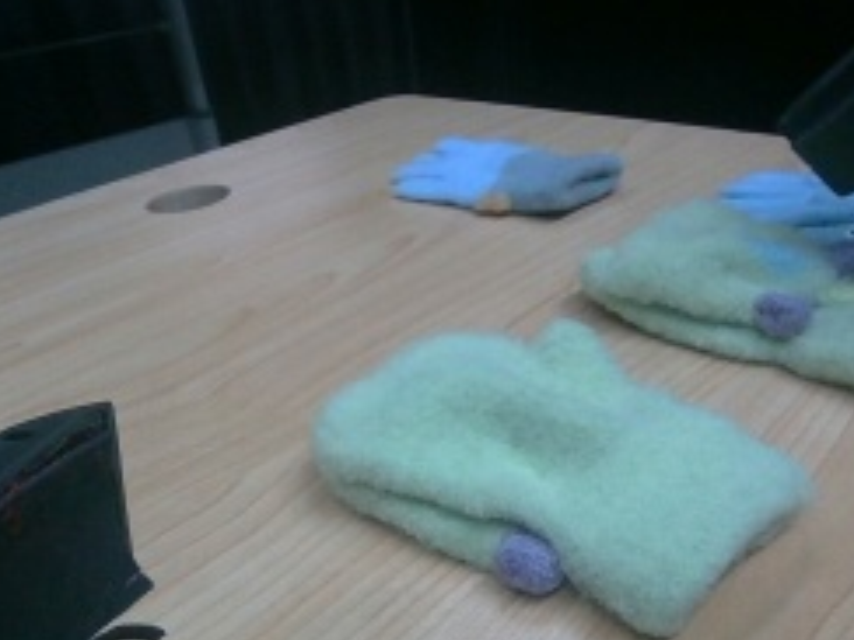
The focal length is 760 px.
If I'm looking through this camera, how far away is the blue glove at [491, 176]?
39.1 centimeters
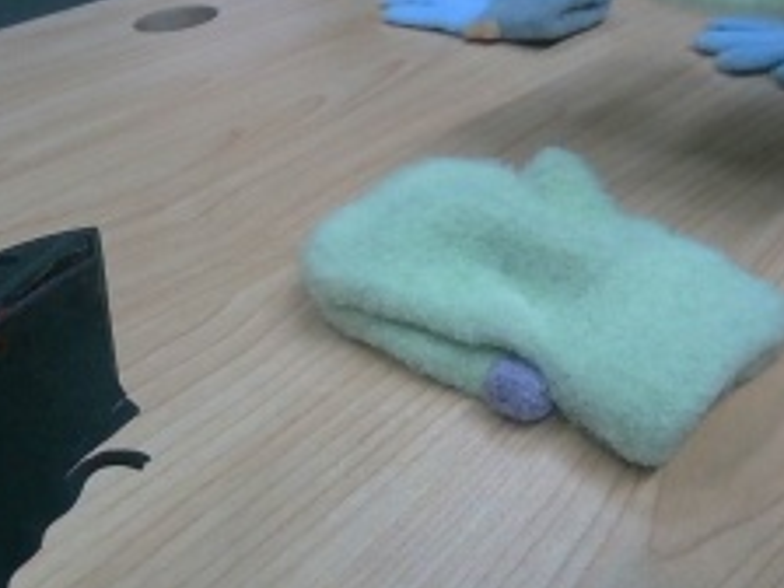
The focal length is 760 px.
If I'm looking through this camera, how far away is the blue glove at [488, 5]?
38.7 centimeters
